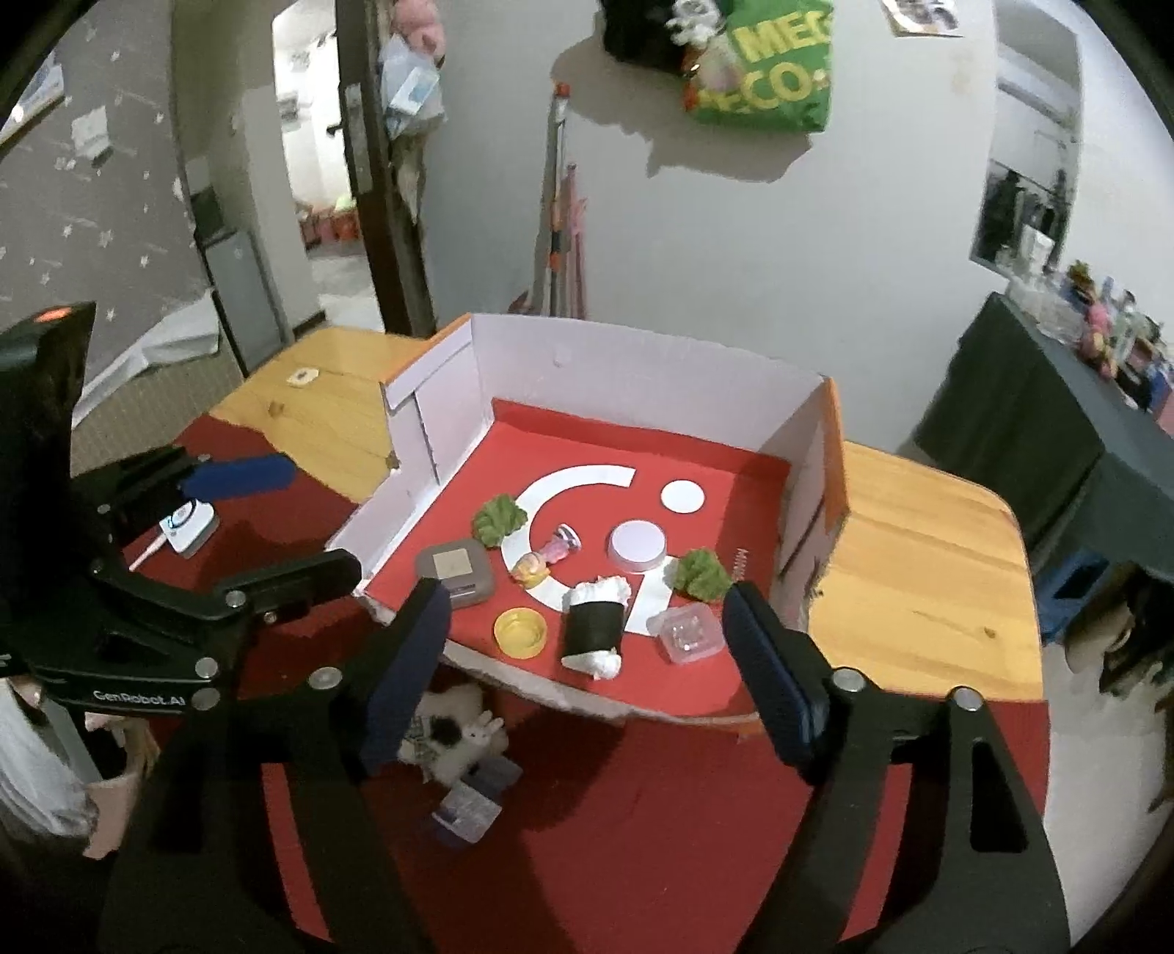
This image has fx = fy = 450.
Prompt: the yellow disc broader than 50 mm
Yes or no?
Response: no

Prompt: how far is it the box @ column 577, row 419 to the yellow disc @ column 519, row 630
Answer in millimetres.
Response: roughly 172 mm

